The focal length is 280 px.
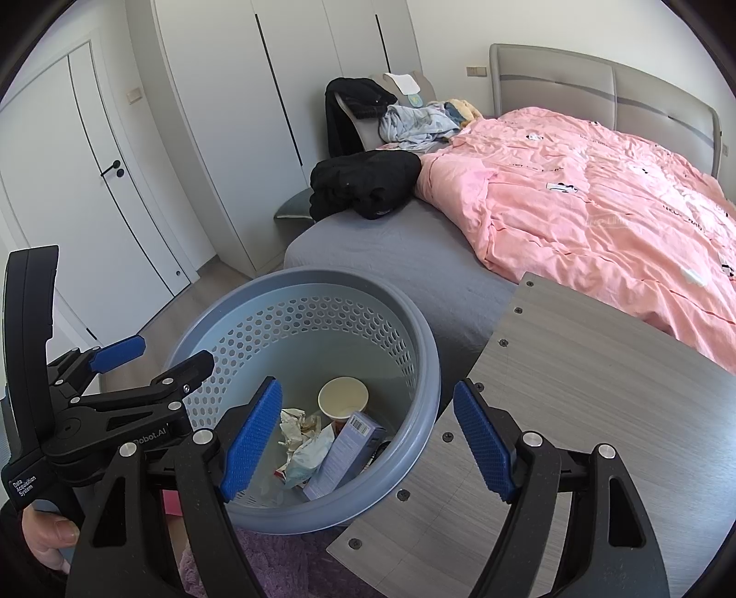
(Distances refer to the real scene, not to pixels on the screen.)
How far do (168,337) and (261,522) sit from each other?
1.636 meters

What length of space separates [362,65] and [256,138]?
0.961 metres

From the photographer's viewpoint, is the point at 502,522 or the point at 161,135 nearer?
the point at 502,522

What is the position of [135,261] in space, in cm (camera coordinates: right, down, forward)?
(-143.4, -29.0, 128.7)

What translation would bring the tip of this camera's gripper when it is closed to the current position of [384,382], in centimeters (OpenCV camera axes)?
(1.9, 5.8, 22.3)

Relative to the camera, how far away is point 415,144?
1.251m

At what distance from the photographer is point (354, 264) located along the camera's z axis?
0.583 m

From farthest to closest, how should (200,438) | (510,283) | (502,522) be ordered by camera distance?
(510,283) > (502,522) > (200,438)

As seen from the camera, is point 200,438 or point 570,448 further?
point 570,448

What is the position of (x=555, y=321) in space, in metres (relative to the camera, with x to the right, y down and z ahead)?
(0.173, 0.012, 0.220)

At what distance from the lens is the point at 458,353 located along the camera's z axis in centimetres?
43.2

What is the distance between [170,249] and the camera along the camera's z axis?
1455mm

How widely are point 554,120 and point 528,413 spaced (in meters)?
1.865

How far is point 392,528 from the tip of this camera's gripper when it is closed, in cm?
10.5

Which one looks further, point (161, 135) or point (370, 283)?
point (161, 135)

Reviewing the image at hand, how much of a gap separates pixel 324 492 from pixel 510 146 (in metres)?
1.221

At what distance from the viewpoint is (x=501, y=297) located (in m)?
0.428

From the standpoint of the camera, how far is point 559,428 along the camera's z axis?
0.514ft

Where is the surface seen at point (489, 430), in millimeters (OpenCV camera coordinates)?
(37, 38, 76)

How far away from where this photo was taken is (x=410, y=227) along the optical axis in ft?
2.069

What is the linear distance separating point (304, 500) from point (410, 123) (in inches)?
64.65

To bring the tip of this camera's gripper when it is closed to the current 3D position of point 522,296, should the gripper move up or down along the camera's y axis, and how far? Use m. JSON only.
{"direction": "up", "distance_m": 0.048}

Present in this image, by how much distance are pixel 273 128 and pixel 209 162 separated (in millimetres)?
380

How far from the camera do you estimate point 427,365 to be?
195 millimetres

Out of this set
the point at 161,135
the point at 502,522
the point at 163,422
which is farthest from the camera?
the point at 161,135

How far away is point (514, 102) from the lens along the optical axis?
4.683 feet

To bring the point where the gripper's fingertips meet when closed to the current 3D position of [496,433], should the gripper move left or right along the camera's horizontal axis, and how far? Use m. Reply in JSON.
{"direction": "right", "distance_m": 0.038}
